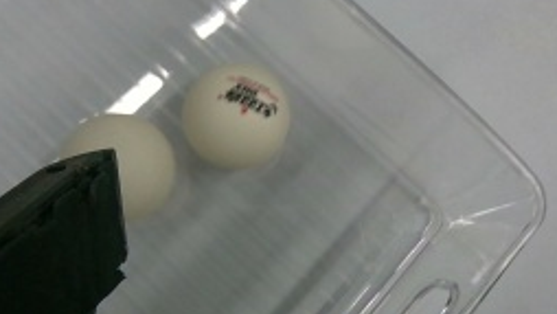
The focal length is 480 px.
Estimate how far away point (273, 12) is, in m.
0.217
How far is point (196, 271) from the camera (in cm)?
19.5
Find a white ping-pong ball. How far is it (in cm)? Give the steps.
Pixel: (237, 113)
Edge pixels: (183, 116), (288, 116)
Size in pixels = 288 - 183 = 105 px
Real size ≈ 3.7 cm
Depth = focal length · real size / size in pixels = 480 · 3.7 / 105 = 16.9 cm
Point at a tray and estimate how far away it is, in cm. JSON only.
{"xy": [51, 3], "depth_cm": 20.5}
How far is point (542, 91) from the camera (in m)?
0.227
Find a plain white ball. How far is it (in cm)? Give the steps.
Pixel: (121, 132)
Edge pixels: (86, 121), (168, 197)
Size in pixels = √((168 - 86)² + (197 - 121)²) = 112 px
Real size ≈ 4.3 cm
Depth = focal length · real size / size in pixels = 480 · 4.3 / 112 = 18.4 cm
